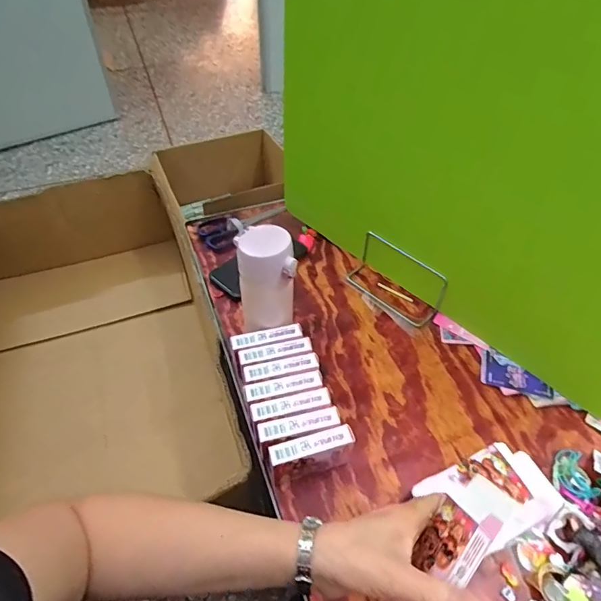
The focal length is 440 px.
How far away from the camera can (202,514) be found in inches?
13.84

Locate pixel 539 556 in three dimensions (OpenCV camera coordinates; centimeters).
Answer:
(24.9, 26.6, 45.5)

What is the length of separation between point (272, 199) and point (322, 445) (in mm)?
510

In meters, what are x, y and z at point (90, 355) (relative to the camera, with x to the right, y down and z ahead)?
(-0.440, 0.115, 0.915)

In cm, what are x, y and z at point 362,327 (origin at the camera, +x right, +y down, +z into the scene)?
(9.3, 4.1, 65.8)

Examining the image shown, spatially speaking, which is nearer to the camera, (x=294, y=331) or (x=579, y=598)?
(x=579, y=598)

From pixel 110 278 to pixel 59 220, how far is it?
0.16 m

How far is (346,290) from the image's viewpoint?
0.71 m

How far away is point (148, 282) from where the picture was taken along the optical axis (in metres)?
0.96

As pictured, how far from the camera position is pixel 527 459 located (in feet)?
1.66

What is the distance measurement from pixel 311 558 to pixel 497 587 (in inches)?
9.42

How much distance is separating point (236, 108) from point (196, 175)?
1.14 m

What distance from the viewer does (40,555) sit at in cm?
31.0

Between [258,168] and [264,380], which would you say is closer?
[264,380]

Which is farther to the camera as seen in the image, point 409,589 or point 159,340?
point 159,340

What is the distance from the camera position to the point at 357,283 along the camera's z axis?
72.1cm

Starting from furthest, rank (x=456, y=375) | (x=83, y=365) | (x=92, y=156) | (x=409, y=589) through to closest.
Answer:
1. (x=92, y=156)
2. (x=83, y=365)
3. (x=456, y=375)
4. (x=409, y=589)

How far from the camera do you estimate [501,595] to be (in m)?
0.43

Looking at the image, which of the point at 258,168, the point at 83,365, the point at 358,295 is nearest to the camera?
the point at 358,295

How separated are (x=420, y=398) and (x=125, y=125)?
192.1cm

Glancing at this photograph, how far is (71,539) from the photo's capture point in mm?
324

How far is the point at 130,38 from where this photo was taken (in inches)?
92.81

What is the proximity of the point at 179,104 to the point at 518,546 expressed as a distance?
2.35 meters
